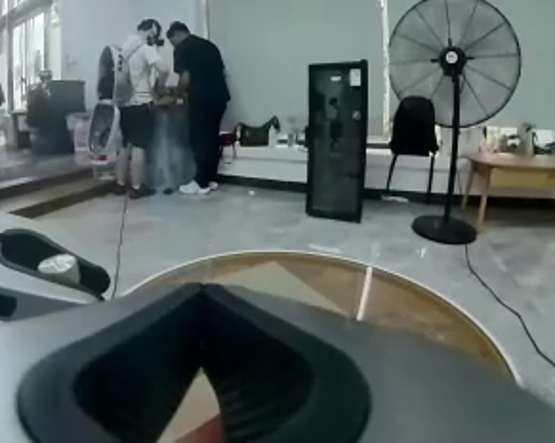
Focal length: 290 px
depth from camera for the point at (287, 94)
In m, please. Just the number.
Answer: 2.52
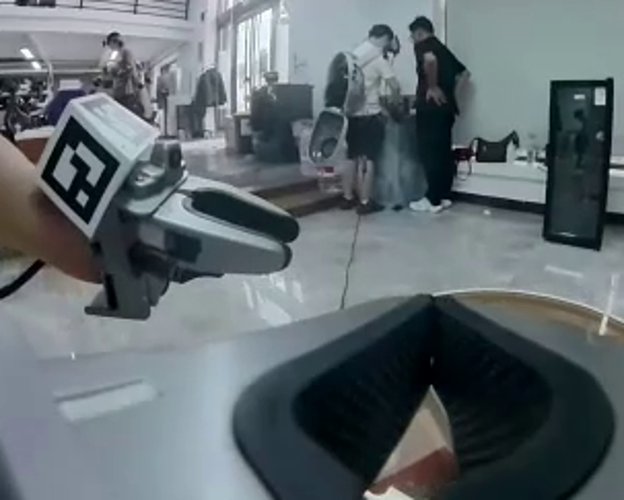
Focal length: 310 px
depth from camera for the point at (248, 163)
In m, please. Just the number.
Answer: 3.59
